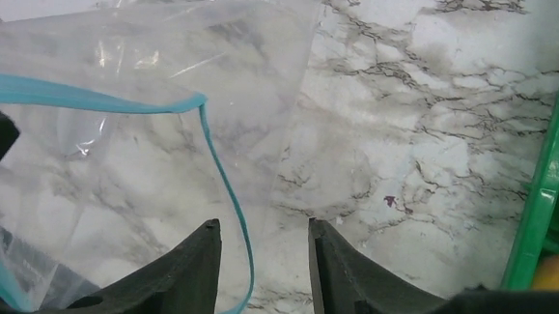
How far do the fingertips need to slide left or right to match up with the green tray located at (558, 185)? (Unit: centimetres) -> right 17.0
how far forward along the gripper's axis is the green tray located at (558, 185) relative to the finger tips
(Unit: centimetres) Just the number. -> 5.7
